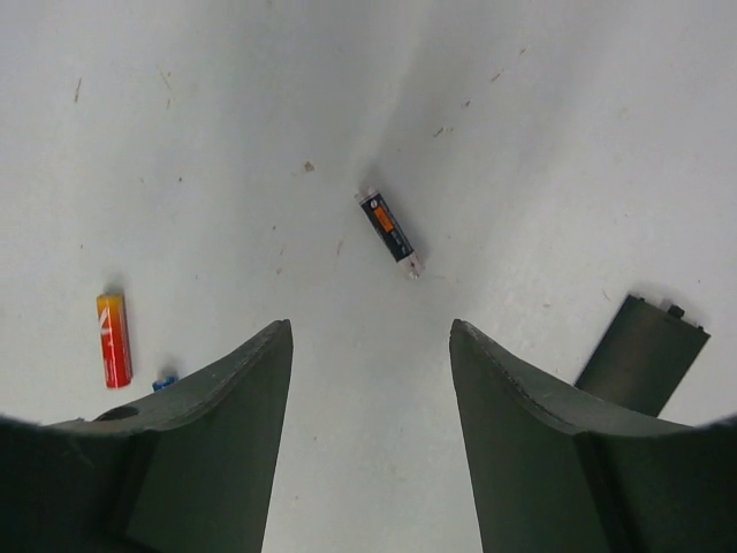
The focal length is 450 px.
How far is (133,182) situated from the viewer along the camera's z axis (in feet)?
0.651

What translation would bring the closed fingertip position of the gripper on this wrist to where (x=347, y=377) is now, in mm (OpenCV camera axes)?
(-11, 29, 60)

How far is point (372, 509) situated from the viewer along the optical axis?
0.221 metres

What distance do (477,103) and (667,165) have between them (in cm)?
8.4

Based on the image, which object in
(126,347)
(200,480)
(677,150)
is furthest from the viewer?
(126,347)

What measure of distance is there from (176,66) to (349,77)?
0.074 meters

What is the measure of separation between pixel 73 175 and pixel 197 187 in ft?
0.187

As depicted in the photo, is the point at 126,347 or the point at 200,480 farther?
the point at 126,347

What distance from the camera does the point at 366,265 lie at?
0.657 ft

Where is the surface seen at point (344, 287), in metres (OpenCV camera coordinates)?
(-0.013, 0.004, 0.202)

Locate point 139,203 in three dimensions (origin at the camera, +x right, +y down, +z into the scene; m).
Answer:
(-0.105, -0.034, 0.200)

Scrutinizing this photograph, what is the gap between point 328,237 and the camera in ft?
0.652

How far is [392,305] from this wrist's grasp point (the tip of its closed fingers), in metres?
0.054

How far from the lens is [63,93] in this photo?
193mm

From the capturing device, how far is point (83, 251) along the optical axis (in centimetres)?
20.5

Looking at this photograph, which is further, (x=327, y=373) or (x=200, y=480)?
(x=327, y=373)

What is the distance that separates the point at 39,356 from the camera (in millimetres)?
214

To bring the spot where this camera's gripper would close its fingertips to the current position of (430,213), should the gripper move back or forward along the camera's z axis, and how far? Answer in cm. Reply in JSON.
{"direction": "forward", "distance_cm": 4.6}

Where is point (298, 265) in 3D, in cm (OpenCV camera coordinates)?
(-3.3, -0.6, 20.2)

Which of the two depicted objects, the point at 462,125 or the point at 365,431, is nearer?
the point at 462,125

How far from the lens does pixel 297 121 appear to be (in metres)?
0.191

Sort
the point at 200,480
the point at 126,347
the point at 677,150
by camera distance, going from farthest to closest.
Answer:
the point at 126,347 → the point at 677,150 → the point at 200,480

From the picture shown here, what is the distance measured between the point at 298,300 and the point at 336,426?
0.209ft

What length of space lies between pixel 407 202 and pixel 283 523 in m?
0.170

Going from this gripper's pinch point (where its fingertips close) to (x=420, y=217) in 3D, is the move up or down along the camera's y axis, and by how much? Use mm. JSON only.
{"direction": "up", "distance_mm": 44}

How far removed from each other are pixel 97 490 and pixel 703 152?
0.230 meters

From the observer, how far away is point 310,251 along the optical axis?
20.0 centimetres
